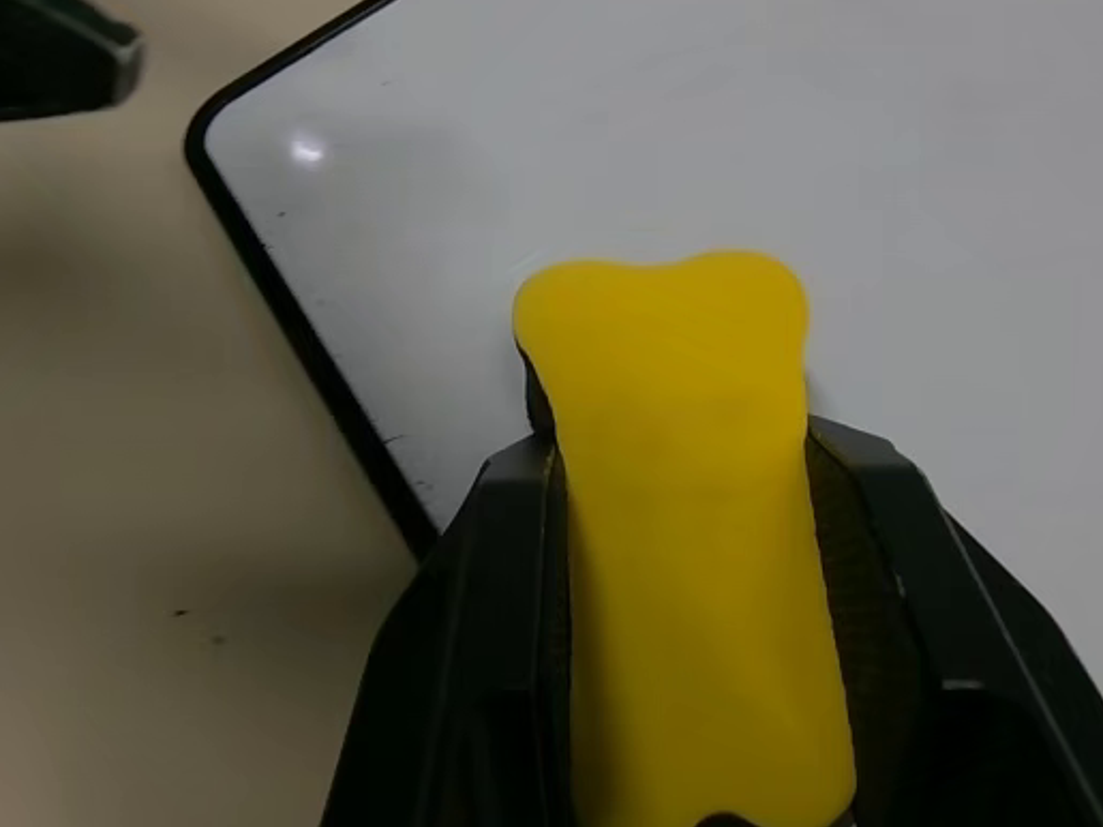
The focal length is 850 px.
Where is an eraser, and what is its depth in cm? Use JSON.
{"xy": [688, 532], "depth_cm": 9.0}
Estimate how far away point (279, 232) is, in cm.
12.3
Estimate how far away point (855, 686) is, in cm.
7.7
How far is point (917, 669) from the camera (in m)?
0.062
